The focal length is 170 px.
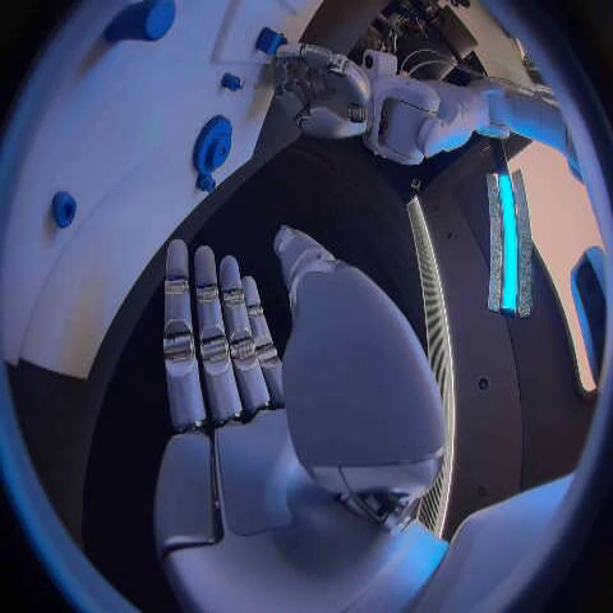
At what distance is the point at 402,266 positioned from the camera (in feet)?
5.61

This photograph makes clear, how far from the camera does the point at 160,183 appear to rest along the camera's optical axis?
0.367ft

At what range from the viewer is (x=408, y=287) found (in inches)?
66.14

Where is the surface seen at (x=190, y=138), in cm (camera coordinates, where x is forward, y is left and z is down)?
(11.6, 10.8, -13.1)

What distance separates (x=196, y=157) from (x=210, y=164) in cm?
2.0

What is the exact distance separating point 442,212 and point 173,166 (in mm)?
2967

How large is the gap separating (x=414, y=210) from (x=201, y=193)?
130.48 inches

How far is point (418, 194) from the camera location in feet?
7.89

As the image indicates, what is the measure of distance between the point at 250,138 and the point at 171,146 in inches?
7.14

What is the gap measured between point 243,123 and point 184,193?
0.12 meters

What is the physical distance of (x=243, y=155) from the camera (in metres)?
0.25

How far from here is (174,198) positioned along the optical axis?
0.15 m

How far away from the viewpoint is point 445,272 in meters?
1.73

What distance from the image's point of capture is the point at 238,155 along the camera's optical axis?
232 millimetres

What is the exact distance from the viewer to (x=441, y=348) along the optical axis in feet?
5.04

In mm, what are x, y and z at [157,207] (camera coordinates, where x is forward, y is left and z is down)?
(126, 145, -79)

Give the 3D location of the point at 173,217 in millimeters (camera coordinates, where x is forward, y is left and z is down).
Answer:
(162, 154, -85)
